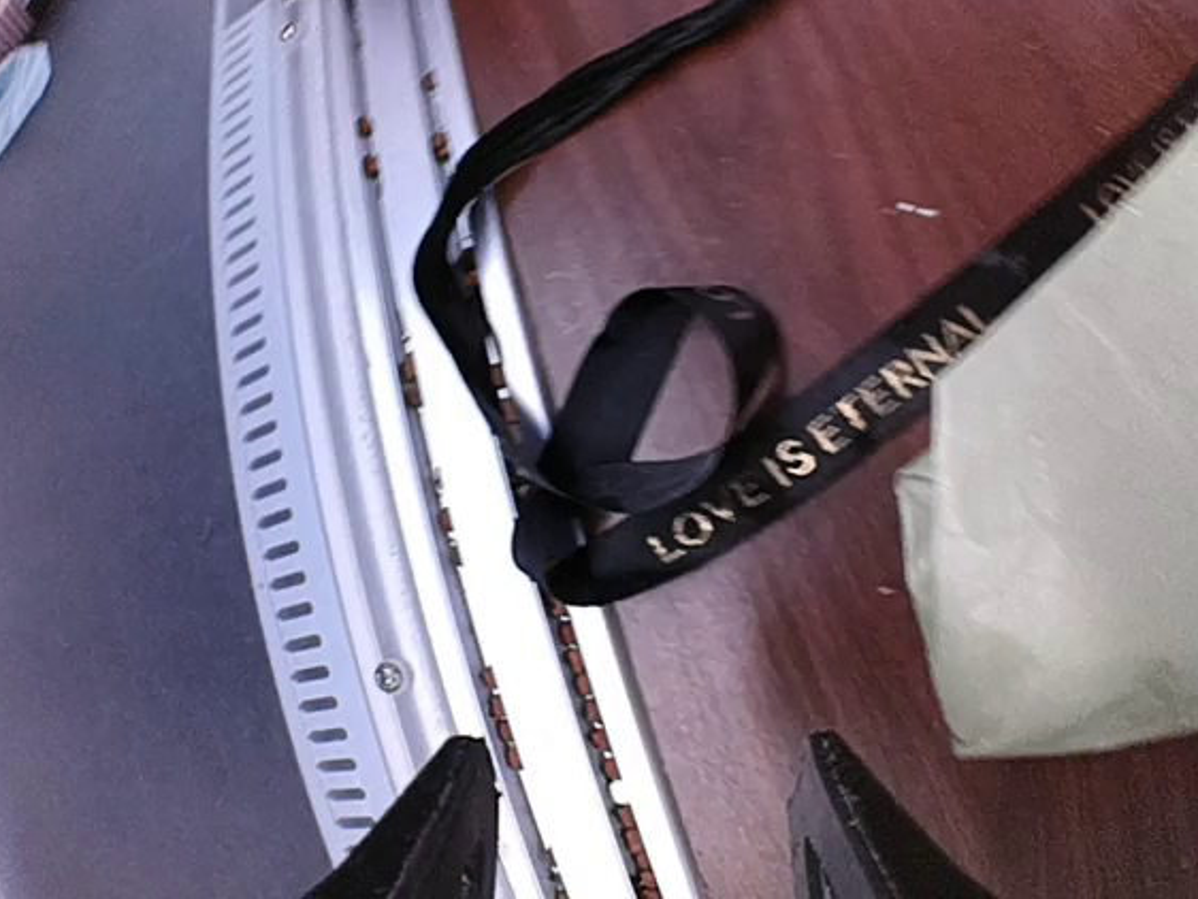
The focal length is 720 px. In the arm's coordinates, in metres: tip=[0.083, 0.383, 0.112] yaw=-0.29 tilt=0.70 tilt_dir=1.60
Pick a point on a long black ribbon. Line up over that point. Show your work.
Long black ribbon: at (619, 380)
Where the gripper would land: (738, 666)
Gap right in the image ≈ -0.031 m
Gap up in the image ≈ 0.083 m
Image right, in the arm's axes = (cos(yaw), sin(yaw)) = (cos(-0.29), sin(-0.29)) = (0.958, -0.286)
Image up, in the arm's axes = (-sin(yaw), cos(yaw)) = (0.286, 0.958)
Move = gap right · image right + gap up · image up = -0.031 · (0.958, -0.286) + 0.083 · (0.286, 0.958) = (-0.006, 0.088) m
Goal = tip + move = (0.083, 0.383) + (-0.006, 0.088) = (0.077, 0.471) m
Distance to move = √((-0.006)² + 0.088²) = 0.088 m
Lined up to begin with (within 0.02 m)? 0.088 ≥ 0.02, so no
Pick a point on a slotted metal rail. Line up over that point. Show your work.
Slotted metal rail: at (346, 410)
Where the gripper would land: (738, 666)
Gap right in the image ≈ -0.128 m
Gap up in the image ≈ 0.081 m
Image right, in the arm's axes = (cos(yaw), sin(yaw)) = (cos(-0.29), sin(-0.29)) = (0.958, -0.286)
Image up, in the arm's axes = (-sin(yaw), cos(yaw)) = (0.286, 0.958)
Move = gap right · image right + gap up · image up = -0.128 · (0.958, -0.286) + 0.081 · (0.286, 0.958) = (-0.099, 0.114) m
Goal = tip + move = (0.083, 0.383) + (-0.099, 0.114) = (-0.016, 0.497) m
Distance to move = √((-0.099)² + 0.114²) = 0.151 m
Lined up to begin with (within 0.02 m)? 0.151 ≥ 0.02, so no
